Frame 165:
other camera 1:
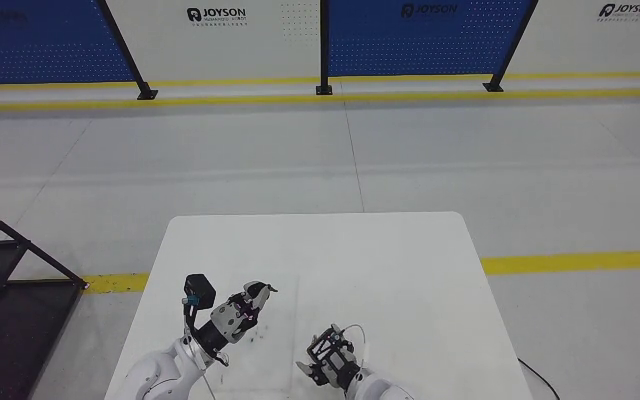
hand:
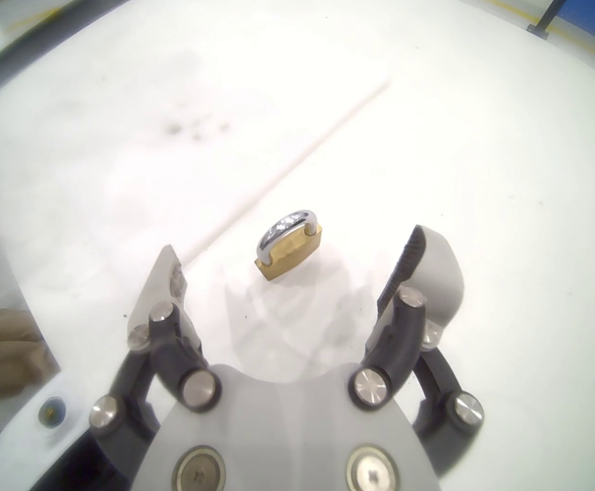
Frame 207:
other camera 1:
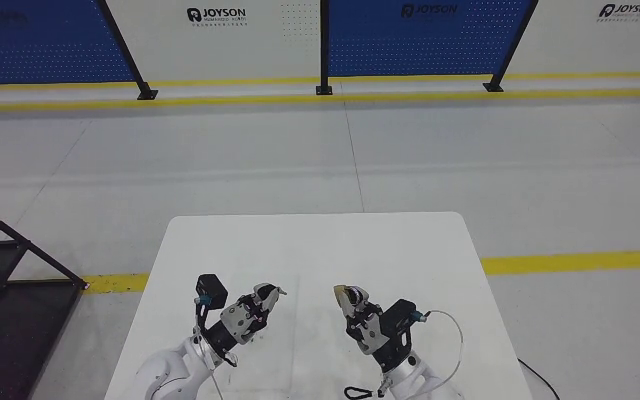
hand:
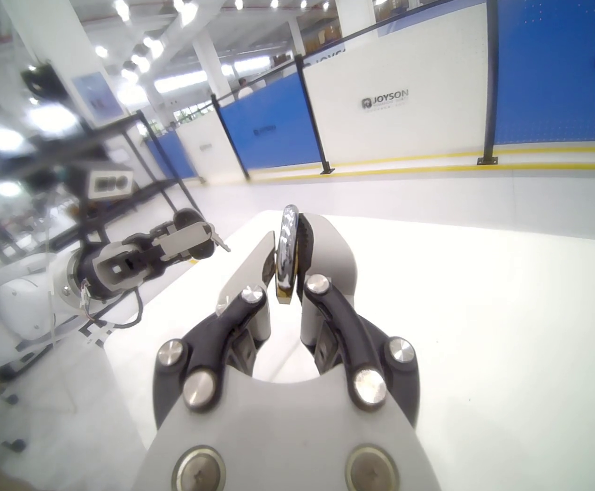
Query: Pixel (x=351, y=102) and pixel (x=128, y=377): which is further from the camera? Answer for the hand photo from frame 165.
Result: pixel (x=351, y=102)
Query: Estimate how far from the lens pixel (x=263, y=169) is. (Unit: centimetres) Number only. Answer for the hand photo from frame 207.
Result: 317.6
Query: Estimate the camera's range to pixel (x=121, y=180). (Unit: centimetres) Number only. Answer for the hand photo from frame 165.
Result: 19.6
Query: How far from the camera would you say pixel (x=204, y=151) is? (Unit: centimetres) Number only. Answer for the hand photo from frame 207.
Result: 349.8
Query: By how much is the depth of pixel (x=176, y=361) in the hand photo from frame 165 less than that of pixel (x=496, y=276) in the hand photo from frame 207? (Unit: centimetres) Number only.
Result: 26.9
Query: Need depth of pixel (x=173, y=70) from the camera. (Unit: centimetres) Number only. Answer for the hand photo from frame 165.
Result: 24.1
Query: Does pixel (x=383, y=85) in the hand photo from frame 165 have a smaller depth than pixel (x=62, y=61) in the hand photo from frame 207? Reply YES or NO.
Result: YES.
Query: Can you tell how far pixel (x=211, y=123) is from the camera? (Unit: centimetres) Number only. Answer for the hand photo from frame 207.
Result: 307.0
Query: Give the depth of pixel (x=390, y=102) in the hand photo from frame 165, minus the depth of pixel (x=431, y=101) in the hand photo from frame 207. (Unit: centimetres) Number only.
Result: -145.4
